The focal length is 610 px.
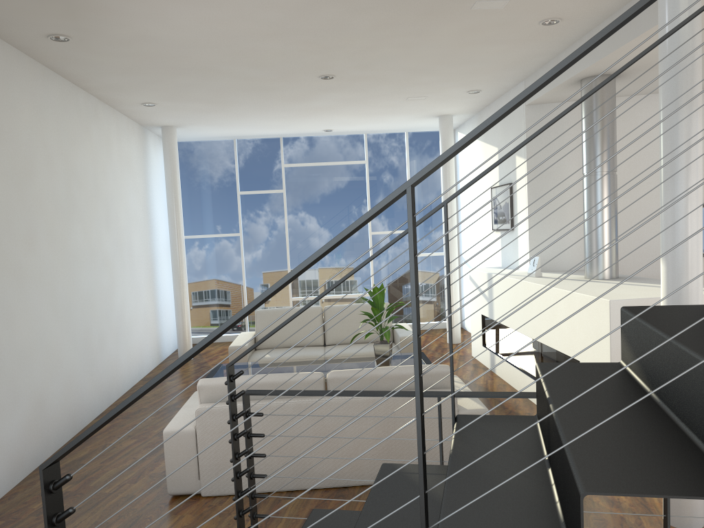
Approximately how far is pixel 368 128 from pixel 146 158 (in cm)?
243

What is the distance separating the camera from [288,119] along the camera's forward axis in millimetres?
6114

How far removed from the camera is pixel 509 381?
4.77 metres

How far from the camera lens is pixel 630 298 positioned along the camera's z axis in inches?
122

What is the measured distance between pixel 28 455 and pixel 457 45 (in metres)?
3.54

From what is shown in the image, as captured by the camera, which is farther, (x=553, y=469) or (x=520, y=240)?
(x=520, y=240)

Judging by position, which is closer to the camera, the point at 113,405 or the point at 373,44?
the point at 373,44

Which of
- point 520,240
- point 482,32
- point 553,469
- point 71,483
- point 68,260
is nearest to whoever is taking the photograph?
point 553,469

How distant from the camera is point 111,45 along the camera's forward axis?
3556mm

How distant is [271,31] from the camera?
3.44m

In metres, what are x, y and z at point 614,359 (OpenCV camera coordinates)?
(1.34, 0.41, 3.10)

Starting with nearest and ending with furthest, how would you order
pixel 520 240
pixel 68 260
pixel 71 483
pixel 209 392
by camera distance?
pixel 209 392 < pixel 71 483 < pixel 68 260 < pixel 520 240

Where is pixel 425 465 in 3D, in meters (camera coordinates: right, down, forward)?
(0.13, 0.32, 1.05)

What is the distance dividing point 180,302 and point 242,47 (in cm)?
325

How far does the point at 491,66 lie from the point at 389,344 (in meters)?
2.16

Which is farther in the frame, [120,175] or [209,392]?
[120,175]

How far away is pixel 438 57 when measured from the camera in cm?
415

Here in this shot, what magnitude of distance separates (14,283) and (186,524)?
5.48 feet

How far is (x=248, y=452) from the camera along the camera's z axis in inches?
85.2

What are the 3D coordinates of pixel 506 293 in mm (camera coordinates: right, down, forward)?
(1195, 103, 4717)

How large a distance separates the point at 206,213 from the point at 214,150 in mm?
746

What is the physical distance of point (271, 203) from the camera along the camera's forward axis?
24.0 ft

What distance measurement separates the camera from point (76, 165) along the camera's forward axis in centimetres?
433
